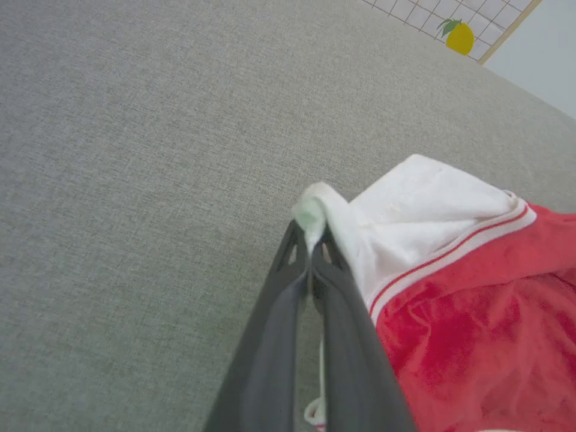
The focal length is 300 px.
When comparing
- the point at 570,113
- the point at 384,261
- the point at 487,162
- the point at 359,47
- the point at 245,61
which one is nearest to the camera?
the point at 384,261

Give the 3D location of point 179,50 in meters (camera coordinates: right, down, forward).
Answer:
(-0.078, -0.120, 0.206)

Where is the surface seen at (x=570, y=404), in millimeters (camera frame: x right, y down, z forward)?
(178, 120, 171)

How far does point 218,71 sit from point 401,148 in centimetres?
14.9

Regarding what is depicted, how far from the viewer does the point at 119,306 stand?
5.44 inches

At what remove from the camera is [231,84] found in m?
0.204

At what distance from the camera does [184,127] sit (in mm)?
180

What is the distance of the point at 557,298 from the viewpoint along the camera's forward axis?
19.6 cm

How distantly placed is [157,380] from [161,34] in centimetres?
22.4

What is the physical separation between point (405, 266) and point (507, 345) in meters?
0.098

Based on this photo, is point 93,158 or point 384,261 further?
point 93,158

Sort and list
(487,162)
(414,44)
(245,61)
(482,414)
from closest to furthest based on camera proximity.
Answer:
(482,414) < (245,61) < (487,162) < (414,44)

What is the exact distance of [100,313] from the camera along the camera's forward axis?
13.5 cm

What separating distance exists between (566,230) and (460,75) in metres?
0.224

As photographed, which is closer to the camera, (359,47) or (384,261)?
(384,261)

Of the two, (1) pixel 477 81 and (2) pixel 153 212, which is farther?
(1) pixel 477 81

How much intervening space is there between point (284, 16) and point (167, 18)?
0.104 metres

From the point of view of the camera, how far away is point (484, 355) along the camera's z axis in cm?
15.9

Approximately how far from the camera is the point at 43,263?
136 mm

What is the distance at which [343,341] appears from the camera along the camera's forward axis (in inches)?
2.50

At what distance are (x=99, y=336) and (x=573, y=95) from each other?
147.9 centimetres

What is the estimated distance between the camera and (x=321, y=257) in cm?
8.5

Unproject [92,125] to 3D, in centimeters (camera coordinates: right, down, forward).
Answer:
(-11.2, -5.2, 16.6)
